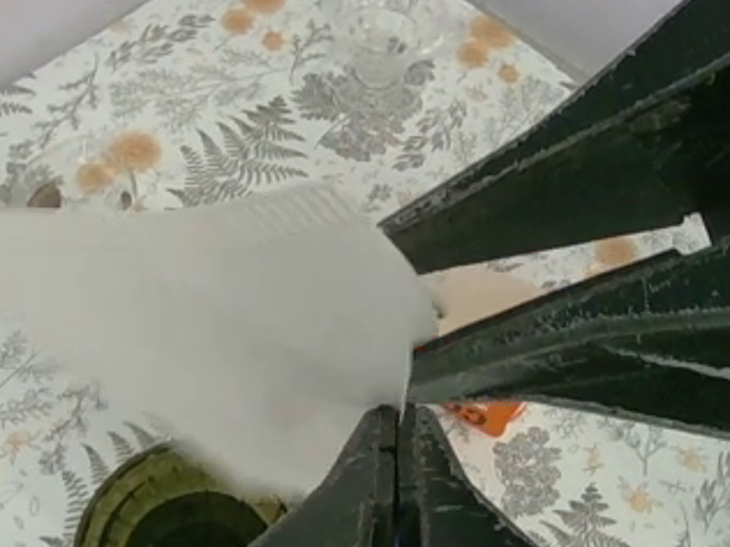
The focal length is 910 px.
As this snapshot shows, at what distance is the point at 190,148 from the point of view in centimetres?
76.2

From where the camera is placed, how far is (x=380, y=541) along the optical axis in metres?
0.092

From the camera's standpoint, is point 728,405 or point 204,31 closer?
point 728,405

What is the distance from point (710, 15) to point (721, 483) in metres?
0.602

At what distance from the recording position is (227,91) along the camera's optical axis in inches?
31.49

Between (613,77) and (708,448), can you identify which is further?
(708,448)

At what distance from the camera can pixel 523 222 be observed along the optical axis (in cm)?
17.2

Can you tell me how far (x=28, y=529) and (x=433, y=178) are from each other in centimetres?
41.8

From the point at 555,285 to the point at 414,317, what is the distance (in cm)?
59.6

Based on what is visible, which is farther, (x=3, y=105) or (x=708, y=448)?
(x=3, y=105)

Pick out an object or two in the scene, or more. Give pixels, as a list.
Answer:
- white paper coffee filter [188, 321]

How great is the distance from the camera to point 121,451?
0.620 metres

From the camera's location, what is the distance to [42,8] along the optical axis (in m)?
0.763

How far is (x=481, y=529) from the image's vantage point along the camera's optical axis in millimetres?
92

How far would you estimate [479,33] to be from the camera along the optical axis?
2.894 feet

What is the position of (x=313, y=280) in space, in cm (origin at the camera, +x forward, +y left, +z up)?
(15.7, 0.9, -0.1)

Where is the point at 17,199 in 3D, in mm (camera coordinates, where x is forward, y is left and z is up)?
(713, 267, 56)

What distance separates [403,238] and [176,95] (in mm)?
659
